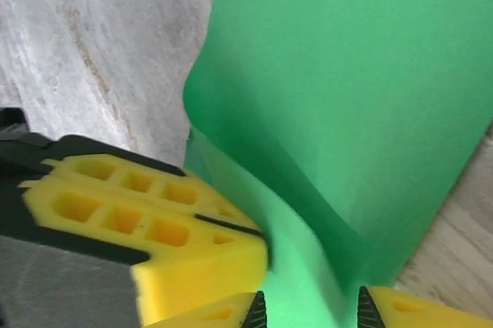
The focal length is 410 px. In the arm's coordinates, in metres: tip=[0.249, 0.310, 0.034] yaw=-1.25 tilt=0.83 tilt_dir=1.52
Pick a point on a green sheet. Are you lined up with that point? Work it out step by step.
Green sheet: at (375, 30)
Going straight down, the gripper lands at: (357, 282)
Offset right in the picture ~ 0.005 m
Offset up in the picture ~ 0.063 m
Picture right, in the arm's axes = (cos(yaw), sin(yaw)) = (cos(-1.25), sin(-1.25)) = (0.315, -0.949)
Picture up, in the arm's axes = (-sin(yaw), cos(yaw)) = (0.949, 0.315)
Move = offset right * picture right + offset up * picture up = 0.005 * (0.315, -0.949) + 0.063 * (0.949, 0.315) = (0.061, 0.015) m
Goal = tip + move = (0.249, 0.310) + (0.061, 0.015) = (0.310, 0.325) m
Distance to move = sqrt(0.061**2 + 0.015**2) = 0.063 m
Lined up (within 0.02 m)? 0.063 >= 0.02, so no
